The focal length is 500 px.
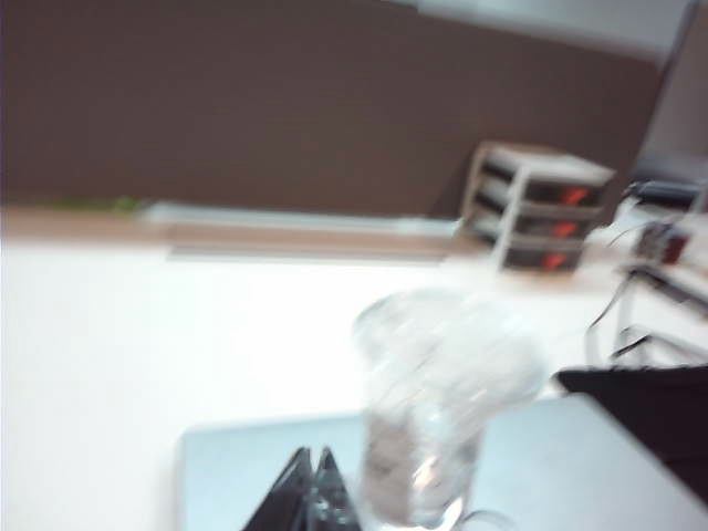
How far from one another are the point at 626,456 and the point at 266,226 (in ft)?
1.75

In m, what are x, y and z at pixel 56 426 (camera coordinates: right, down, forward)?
(-0.200, 0.104, 0.329)

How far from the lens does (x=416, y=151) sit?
773mm

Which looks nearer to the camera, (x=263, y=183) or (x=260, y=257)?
(x=260, y=257)

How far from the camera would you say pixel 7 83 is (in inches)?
23.14

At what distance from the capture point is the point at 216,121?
67.3 cm

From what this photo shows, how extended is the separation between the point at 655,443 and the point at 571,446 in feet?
0.31

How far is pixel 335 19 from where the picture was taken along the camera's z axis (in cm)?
65.8

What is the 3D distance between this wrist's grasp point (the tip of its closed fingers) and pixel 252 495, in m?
0.21

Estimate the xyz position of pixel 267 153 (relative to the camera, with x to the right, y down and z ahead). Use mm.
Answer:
(-137, -161, 713)

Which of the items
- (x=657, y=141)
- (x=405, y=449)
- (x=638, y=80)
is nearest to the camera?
(x=405, y=449)

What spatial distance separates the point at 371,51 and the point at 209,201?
0.31m

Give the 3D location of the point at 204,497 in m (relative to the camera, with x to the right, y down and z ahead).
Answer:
(-0.087, 0.127, 0.277)

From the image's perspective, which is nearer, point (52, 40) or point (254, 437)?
point (254, 437)

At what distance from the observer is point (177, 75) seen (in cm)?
63.5

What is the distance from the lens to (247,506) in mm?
274

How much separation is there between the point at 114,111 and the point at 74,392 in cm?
40.9

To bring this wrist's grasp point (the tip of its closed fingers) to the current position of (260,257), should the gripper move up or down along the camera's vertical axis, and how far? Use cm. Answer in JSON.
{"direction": "up", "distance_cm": 5.0}

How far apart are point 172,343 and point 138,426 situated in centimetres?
10.3

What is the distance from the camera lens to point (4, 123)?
607mm

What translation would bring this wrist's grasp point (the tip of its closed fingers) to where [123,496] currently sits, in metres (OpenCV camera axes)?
(-0.129, 0.094, 0.196)

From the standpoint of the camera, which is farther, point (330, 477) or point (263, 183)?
point (263, 183)

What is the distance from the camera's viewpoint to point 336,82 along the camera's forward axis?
0.69 m

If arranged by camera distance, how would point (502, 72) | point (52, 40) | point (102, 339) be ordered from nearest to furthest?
point (102, 339), point (52, 40), point (502, 72)

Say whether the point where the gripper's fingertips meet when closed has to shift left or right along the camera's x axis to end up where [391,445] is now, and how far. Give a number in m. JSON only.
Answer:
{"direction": "right", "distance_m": 0.021}

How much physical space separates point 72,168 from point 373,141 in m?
0.41

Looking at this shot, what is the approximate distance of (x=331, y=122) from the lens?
717 mm
